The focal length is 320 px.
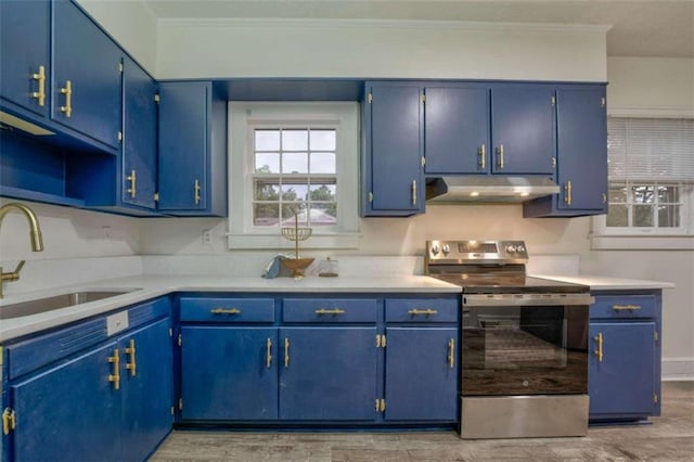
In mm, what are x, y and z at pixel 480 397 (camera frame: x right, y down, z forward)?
(818, 1016, 1975)

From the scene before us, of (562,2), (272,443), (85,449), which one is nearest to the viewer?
(85,449)

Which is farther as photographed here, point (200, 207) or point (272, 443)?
point (200, 207)

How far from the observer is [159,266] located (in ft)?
8.50

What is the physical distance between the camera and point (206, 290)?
77.9 inches

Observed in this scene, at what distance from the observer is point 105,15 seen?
1986 millimetres

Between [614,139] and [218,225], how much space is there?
3.48 m

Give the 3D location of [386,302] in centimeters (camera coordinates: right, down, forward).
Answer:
(24, 44, 199)

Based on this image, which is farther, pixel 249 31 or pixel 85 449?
pixel 249 31

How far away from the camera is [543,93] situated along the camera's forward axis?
2369 mm

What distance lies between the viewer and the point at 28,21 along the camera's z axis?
4.28ft

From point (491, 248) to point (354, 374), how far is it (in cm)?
145

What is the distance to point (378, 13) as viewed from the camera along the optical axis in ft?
7.89

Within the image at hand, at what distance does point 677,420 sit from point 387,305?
2.17 meters

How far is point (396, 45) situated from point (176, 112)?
1716 mm

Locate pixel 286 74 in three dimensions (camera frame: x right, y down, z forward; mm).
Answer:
(-464, -1209, 2494)

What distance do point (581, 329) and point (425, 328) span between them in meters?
0.99

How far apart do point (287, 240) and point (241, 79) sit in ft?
4.01

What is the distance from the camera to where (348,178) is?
267 cm

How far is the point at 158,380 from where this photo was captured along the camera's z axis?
1.81m

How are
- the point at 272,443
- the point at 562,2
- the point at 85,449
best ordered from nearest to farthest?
the point at 85,449
the point at 272,443
the point at 562,2

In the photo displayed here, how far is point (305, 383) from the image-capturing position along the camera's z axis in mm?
1979

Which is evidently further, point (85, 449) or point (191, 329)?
point (191, 329)
